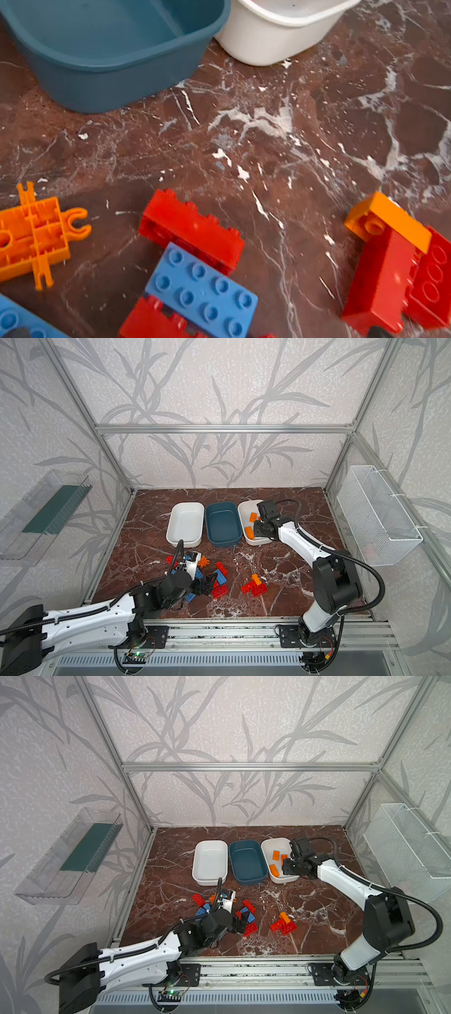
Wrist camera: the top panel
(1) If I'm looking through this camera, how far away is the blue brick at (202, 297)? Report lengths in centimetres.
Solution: Around 19.8 cm
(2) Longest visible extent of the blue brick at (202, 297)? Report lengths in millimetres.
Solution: Around 64 mm
